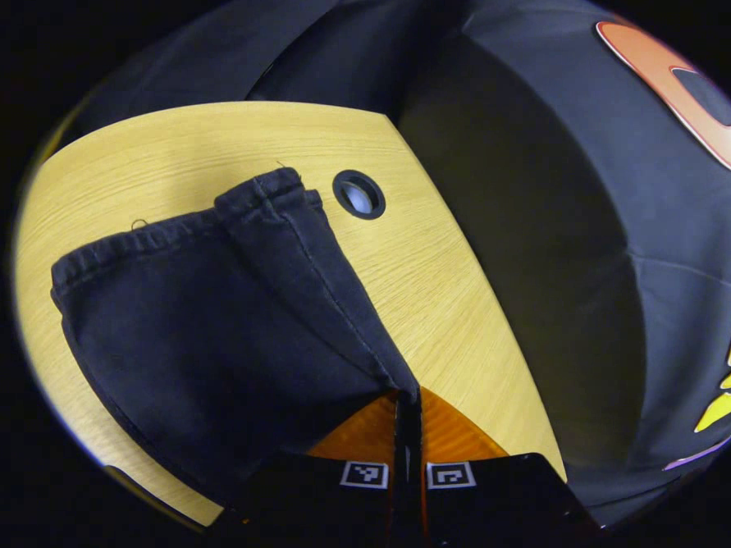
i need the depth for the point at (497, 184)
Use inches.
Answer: 9.6 in
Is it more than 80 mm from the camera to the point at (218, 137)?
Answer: yes
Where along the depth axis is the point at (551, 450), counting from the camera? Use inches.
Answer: 11.4 in
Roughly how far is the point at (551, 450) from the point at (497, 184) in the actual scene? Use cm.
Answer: 53.2 cm
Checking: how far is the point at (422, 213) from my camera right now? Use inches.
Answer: 10.7 in
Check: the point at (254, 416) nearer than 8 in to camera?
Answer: yes
